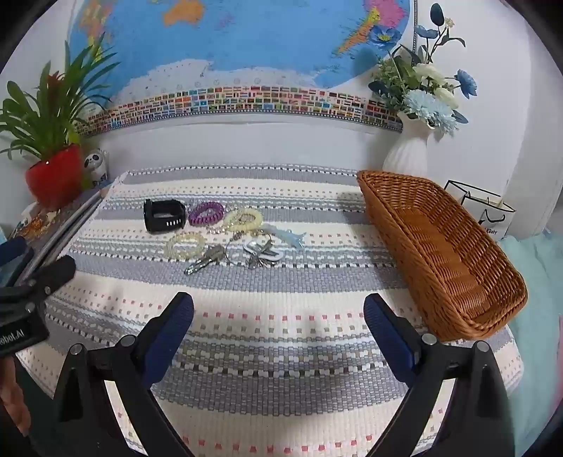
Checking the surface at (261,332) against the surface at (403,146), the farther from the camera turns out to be the surface at (403,146).
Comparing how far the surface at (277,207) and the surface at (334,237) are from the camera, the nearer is the surface at (334,237).
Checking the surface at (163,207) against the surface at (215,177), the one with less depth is the surface at (163,207).
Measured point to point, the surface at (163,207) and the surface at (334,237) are 0.25 m apart.
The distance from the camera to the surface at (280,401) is 0.13 m.
